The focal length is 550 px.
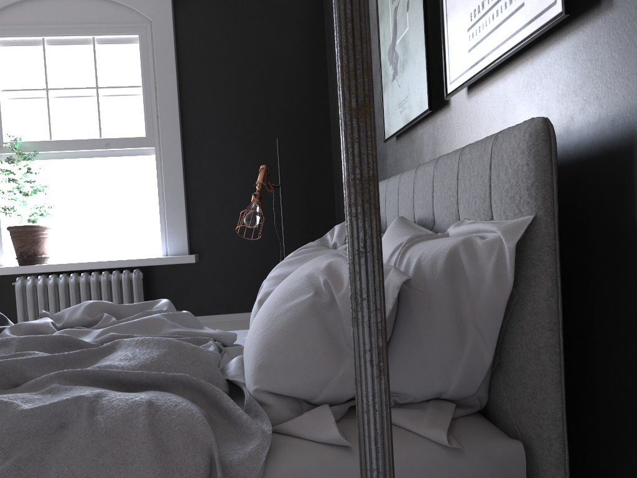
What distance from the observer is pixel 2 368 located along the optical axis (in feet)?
5.34

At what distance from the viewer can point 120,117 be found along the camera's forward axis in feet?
16.3

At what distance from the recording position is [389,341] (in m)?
1.45

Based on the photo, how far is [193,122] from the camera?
5122mm

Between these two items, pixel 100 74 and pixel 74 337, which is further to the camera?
pixel 100 74

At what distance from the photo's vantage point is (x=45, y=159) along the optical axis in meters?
4.93

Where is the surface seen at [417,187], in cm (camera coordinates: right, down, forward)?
(37, -23, 204)

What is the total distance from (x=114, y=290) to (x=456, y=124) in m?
3.58

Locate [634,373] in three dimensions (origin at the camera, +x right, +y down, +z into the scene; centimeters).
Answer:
(66, 26, 115)

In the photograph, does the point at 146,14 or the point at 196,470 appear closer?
the point at 196,470

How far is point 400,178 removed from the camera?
230cm

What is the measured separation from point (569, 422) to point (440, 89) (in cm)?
136

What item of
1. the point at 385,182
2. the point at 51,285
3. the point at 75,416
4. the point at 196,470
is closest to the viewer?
the point at 196,470

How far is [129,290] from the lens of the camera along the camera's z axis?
4833mm

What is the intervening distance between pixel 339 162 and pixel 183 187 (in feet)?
4.69

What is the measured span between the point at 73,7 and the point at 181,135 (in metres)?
1.44

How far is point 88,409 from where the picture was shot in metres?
1.27

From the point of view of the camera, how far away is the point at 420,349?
139 centimetres

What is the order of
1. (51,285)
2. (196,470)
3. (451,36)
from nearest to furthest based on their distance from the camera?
(196,470), (451,36), (51,285)

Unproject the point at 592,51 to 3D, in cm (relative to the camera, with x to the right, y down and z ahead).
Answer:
(61, -44, 122)

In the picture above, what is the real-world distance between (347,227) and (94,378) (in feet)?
4.21

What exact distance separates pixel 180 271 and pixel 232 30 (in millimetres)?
2293

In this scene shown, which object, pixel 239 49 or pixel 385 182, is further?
pixel 239 49
